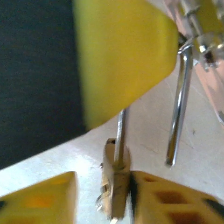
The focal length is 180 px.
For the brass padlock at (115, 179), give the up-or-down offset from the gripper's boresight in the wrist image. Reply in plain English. Shift 1.5 centimeters up to line up.
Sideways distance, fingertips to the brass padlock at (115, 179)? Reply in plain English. 0.5 centimeters right.
